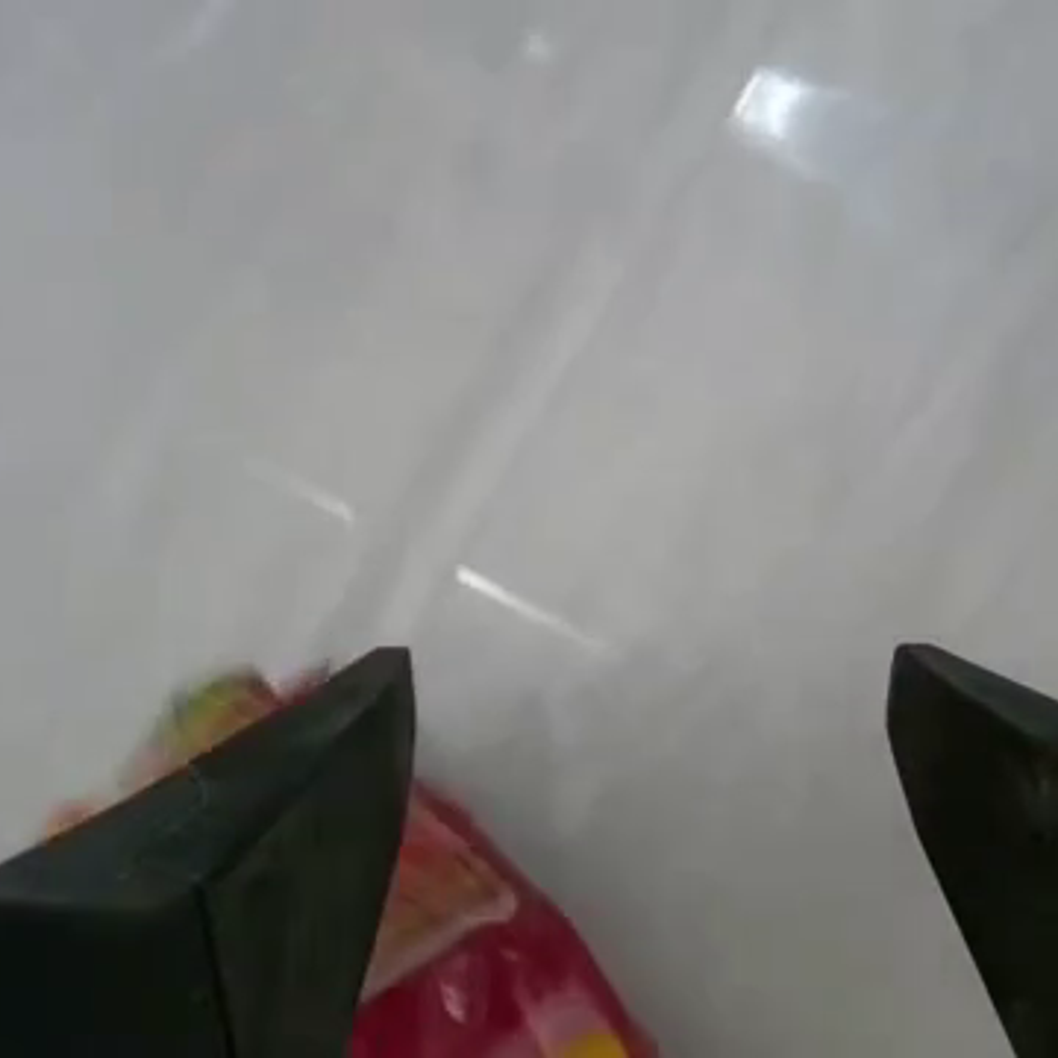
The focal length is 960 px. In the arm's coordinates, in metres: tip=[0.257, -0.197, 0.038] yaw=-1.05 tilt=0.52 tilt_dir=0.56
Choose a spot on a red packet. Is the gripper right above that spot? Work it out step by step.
Red packet: pixel (462, 956)
Going straight down, the gripper lands at: (641, 703)
Offset right in the image ≈ -0.025 m
Offset up in the image ≈ -0.033 m
Image right, in the arm's axes = (cos(yaw), sin(yaw)) = (cos(-1.05), sin(-1.05)) = (0.498, -0.867)
Image up, in the arm's axes = (-sin(yaw), cos(yaw)) = (0.867, 0.498)
Move = offset right × image right + offset up × image up = -0.025 × (0.498, -0.867) + (-0.033) × (0.867, 0.498) = (-0.041, 0.005) m
Goal = tip + move = (0.257, -0.197) + (-0.041, 0.005) = (0.216, -0.192) m
Distance to move = √((-0.041)² + 0.005²) = 0.041 m
Lined up (within 0.02 m)? 0.041 ≥ 0.02, so no
